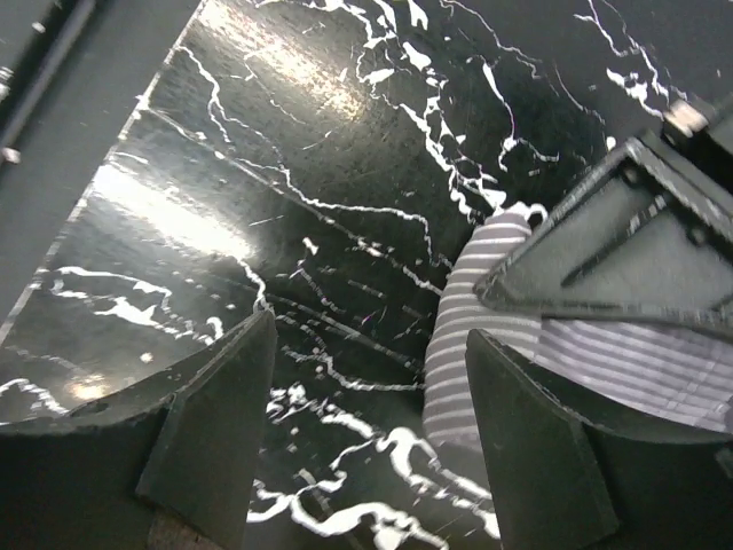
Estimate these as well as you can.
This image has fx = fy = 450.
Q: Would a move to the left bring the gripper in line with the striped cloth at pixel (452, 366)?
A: no
